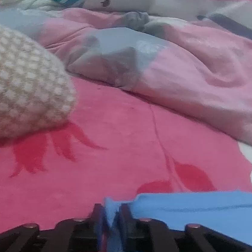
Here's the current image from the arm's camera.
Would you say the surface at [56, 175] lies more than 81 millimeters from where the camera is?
Yes.
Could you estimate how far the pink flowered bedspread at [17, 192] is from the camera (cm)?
15.3 centimeters, roughly.
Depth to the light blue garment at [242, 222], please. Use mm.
Around 182 millimeters.
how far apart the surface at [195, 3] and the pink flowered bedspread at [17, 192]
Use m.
Around 0.538 meters, point to point.
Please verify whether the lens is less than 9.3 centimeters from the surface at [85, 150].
No.
